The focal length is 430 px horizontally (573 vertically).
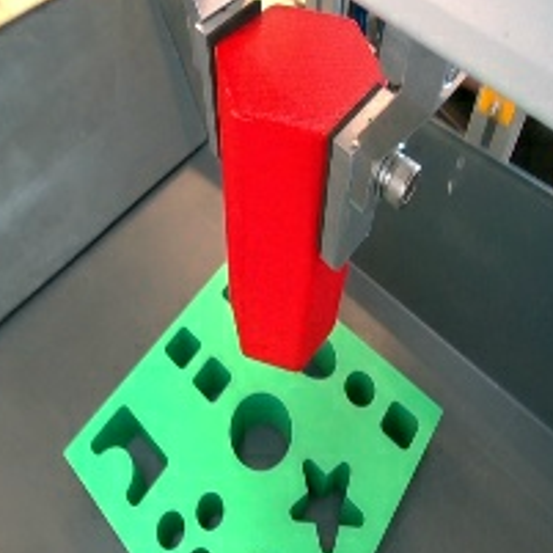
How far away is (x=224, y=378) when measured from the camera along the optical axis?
406mm

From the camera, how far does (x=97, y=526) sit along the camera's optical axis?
1.223 feet

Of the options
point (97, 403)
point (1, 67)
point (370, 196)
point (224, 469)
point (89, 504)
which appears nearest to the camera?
point (370, 196)

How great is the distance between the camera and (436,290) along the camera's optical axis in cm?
44.3

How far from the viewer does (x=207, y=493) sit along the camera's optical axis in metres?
0.341

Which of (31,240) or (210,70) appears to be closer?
(210,70)

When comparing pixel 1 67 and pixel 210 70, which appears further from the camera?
pixel 1 67

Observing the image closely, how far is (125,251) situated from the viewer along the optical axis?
20.43 inches

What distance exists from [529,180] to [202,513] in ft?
1.073

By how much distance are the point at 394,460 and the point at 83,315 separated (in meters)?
0.347

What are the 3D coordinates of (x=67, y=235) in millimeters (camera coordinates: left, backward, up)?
(251, -504, 37)

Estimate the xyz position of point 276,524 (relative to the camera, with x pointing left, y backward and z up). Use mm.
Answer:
(0, -330, -143)

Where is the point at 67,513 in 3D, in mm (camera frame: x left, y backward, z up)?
(189, -378, -161)

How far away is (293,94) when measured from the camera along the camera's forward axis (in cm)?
11.5

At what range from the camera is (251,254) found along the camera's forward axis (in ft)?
0.459

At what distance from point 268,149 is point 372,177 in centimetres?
2.8

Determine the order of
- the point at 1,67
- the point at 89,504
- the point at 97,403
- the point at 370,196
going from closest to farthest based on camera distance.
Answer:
the point at 370,196 → the point at 89,504 → the point at 97,403 → the point at 1,67

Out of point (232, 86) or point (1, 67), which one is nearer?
point (232, 86)

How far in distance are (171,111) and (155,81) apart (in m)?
0.036

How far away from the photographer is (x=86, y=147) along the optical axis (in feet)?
1.707

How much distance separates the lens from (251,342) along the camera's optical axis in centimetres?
16.7

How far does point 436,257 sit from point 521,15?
0.381 m

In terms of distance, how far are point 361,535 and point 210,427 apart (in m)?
0.137
